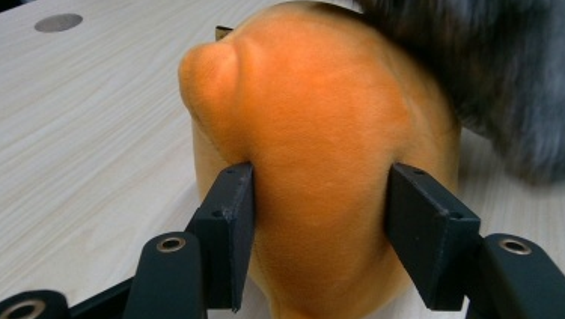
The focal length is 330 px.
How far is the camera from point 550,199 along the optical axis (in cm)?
20.3

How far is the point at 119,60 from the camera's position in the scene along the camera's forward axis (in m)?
0.33

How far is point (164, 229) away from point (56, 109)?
0.16 m

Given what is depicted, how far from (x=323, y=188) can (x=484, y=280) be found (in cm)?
4.2

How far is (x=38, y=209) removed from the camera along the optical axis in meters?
0.20

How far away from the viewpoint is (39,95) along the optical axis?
0.29m

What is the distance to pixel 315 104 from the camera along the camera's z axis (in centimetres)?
9.0

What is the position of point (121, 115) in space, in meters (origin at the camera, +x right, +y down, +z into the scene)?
(-0.129, -0.036, 0.266)

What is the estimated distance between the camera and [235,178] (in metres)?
0.09

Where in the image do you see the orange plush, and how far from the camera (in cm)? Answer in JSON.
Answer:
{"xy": [320, 182], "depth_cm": 8.9}

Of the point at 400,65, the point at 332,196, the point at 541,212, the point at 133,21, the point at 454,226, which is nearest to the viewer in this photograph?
the point at 454,226

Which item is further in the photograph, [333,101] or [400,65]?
[400,65]

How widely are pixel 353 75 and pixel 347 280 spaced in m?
0.06

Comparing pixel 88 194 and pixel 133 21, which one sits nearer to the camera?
pixel 88 194

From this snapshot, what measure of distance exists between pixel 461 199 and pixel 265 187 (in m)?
0.16

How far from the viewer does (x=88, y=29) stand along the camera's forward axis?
0.37m

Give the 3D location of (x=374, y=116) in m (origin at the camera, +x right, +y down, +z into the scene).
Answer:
(0.026, -0.012, 0.090)

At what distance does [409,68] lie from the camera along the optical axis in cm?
12.6
